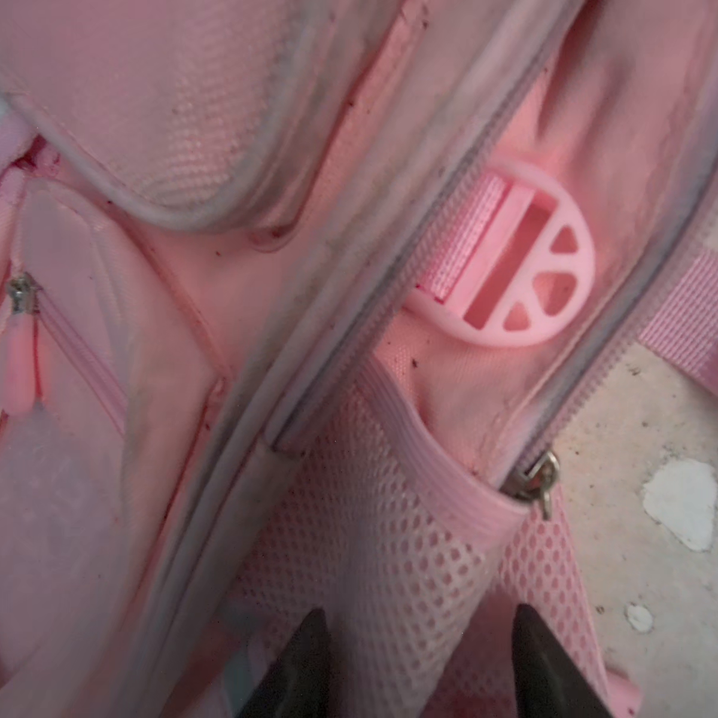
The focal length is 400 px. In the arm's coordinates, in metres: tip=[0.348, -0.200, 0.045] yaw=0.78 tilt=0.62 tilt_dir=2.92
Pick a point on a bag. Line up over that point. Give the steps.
Bag: pixel (170, 125)
Spot straight below the gripper: (415, 626)
Gap right in the picture ≈ -0.049 m
Gap up in the picture ≈ 0.109 m
Picture right, in the arm's axes = (cos(yaw), sin(yaw)) = (cos(0.78), sin(0.78)) = (0.711, 0.703)
Picture up, in the arm's axes = (-sin(yaw), cos(yaw)) = (-0.703, 0.711)
Move = gap right · picture right + gap up · picture up = -0.049 · (0.711, 0.703) + 0.109 · (-0.703, 0.711) = (-0.111, 0.043) m
Goal = tip + move = (0.348, -0.200) + (-0.111, 0.043) = (0.237, -0.157) m
Length of the move = √((-0.111)² + 0.043²) = 0.119 m
Lined up already (within 0.02 m)? 0.119 ≥ 0.02, so no
